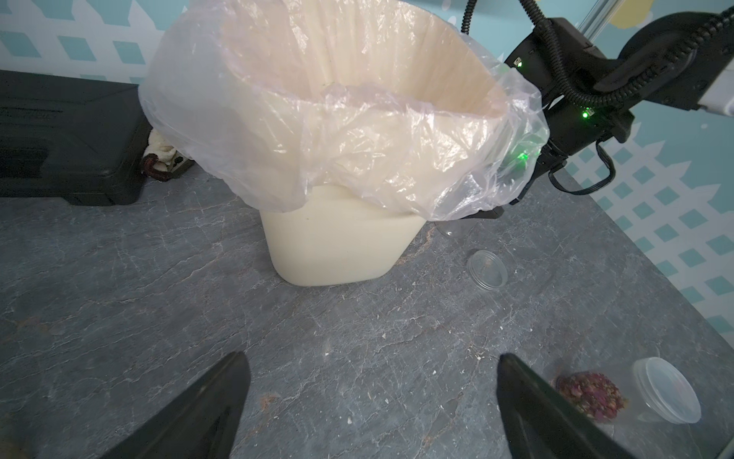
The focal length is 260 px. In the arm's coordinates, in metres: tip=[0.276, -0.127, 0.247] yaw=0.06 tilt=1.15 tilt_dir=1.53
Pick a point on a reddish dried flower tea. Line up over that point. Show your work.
Reddish dried flower tea: pixel (591, 393)
Going straight down, the gripper lands at: (321, 415)
Offset right in the image ≈ 0.323 m
Offset up in the image ≈ 0.023 m
Image right, in the arm's axes = (cos(yaw), sin(yaw)) = (cos(0.06), sin(0.06)) = (0.998, 0.060)
Image up, in the arm's axes = (-sin(yaw), cos(yaw)) = (-0.060, 0.998)
Move = offset right × image right + offset up × image up = 0.323 × (0.998, 0.060) + 0.023 × (-0.060, 0.998) = (0.321, 0.042) m
New position = tip + move = (0.276, -0.127) + (0.321, 0.042) = (0.597, -0.085) m
Distance to move = √(0.321² + 0.042²) = 0.324 m
Lined up before moving (within 0.02 m)? 0.324 ≥ 0.02, so no
